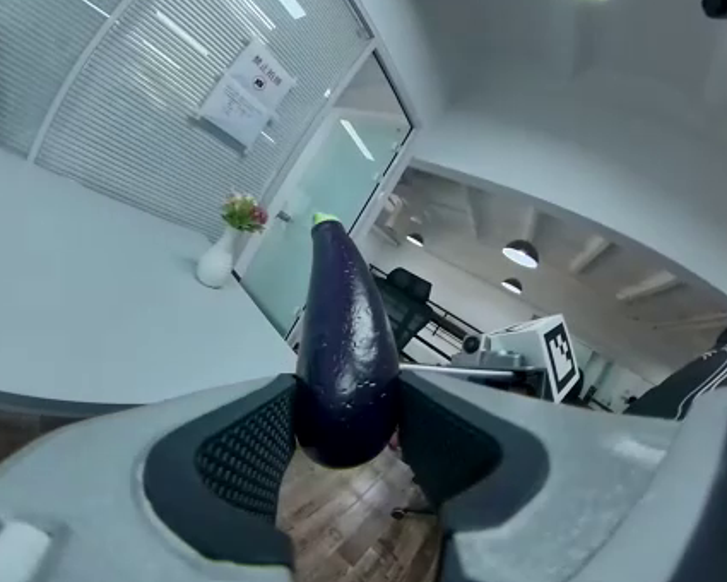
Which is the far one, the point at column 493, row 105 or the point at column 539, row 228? The point at column 539, row 228
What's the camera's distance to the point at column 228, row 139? 1.05 m
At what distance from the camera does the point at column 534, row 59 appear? 1.60 m
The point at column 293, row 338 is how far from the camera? 2.24 m
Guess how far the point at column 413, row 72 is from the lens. 1.64 m
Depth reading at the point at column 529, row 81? 1.78 m
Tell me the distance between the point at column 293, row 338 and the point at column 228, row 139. 1.67 m
